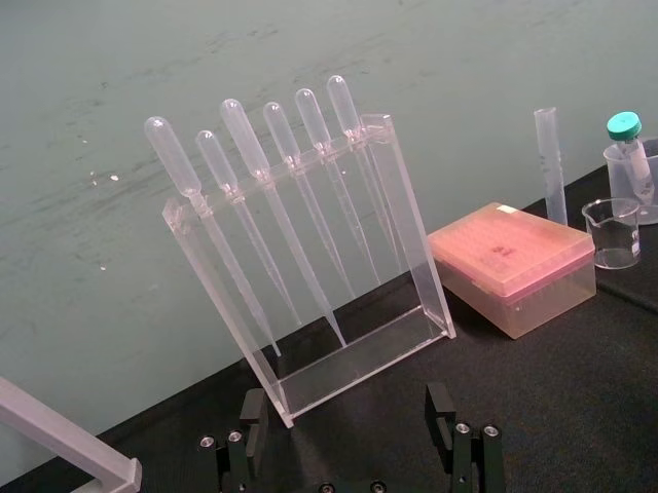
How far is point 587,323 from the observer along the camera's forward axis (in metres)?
0.285

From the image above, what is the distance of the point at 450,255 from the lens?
0.339 metres

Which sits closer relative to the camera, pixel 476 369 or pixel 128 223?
pixel 476 369

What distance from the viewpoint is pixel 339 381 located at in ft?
1.074

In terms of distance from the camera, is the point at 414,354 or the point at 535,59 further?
the point at 535,59

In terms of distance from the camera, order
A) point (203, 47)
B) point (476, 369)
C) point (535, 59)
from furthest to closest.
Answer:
1. point (535, 59)
2. point (203, 47)
3. point (476, 369)

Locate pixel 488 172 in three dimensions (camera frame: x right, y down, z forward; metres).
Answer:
(0.264, -0.127, 0.689)

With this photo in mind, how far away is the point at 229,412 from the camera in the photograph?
0.358 m

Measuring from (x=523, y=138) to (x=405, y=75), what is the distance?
0.244m

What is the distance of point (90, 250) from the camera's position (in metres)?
0.548

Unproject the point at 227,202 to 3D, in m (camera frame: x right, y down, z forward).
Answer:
(-0.071, -0.030, 0.277)

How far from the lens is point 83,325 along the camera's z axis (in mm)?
576

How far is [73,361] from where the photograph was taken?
58.8 cm

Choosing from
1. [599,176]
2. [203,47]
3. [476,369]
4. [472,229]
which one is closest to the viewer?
[476,369]

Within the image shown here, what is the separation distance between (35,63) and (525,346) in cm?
60.0

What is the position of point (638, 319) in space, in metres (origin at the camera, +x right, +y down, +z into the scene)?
(0.205, 0.049, 0.270)

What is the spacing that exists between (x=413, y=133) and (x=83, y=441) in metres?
0.554

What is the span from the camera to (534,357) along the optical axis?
27.6 centimetres

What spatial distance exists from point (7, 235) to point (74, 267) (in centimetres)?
8.5

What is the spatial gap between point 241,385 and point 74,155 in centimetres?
36.9

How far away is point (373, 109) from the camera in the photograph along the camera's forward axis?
60.1 cm

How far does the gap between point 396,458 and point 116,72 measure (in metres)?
0.528

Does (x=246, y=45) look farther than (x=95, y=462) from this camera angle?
Yes
